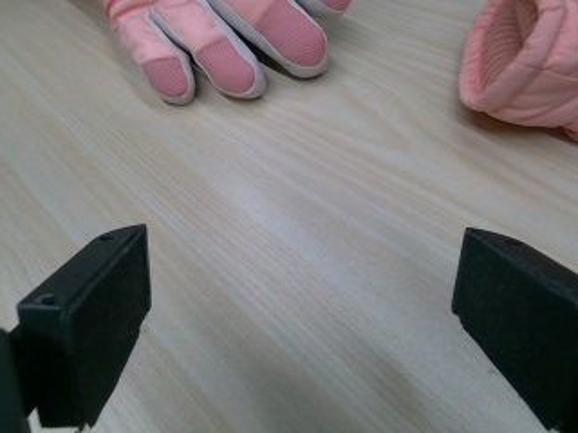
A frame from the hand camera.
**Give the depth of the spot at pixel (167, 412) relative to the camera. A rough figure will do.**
Approx. 12 cm.

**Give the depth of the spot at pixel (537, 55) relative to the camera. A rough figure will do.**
Approx. 15 cm.

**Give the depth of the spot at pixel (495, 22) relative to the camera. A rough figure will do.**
Approx. 20 cm.

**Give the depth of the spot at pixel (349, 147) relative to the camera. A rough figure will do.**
Approx. 18 cm.

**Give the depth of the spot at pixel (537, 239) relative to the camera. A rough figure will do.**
Approx. 15 cm.

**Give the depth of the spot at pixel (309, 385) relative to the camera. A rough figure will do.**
Approx. 12 cm.

